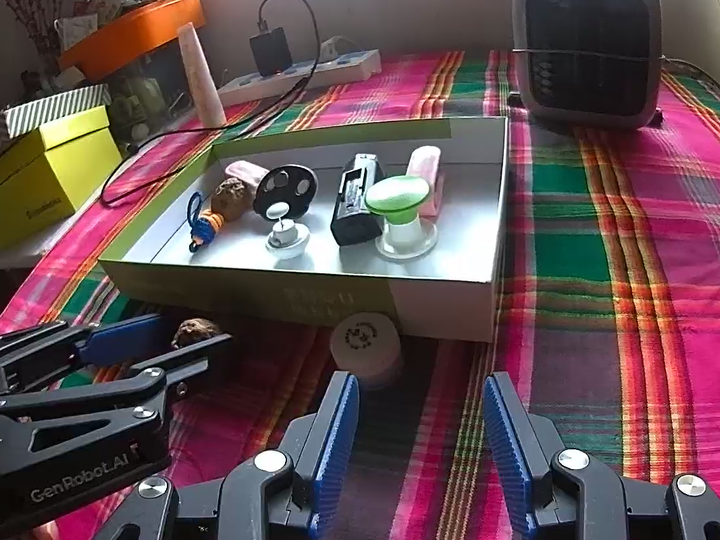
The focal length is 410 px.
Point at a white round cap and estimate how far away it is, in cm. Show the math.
Pixel: (366, 346)
Opposite edges: (355, 314), (379, 387)
Span in the image = √((379 - 355)² + (387 - 314)²) = 77 px
Physical span ≈ 3.1 cm
Depth = focal length · physical span / span in the image = 410 · 3.1 / 77 = 16.5 cm
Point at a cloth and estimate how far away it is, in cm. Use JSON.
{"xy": [691, 316], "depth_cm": 15.3}
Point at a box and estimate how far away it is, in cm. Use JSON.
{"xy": [443, 293], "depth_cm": 14.8}
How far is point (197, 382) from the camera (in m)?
0.133
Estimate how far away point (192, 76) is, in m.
0.397
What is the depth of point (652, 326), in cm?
15.5
